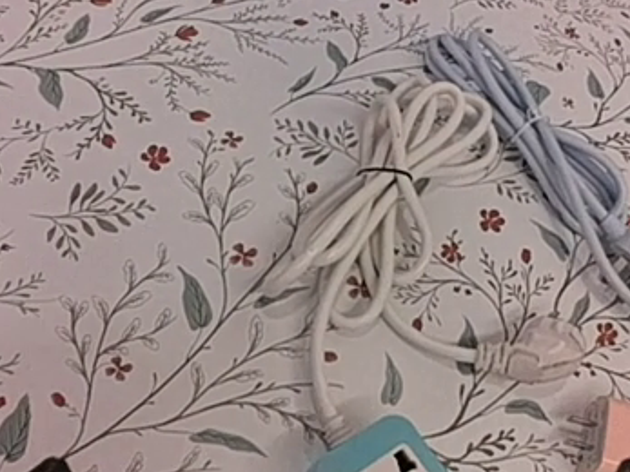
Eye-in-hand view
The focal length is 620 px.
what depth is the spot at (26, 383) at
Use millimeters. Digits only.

270

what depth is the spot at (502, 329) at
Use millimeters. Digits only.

320

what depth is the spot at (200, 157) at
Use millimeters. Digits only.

348

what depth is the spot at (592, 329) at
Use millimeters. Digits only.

327

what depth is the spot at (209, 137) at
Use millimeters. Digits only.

356

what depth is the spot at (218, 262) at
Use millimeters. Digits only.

317

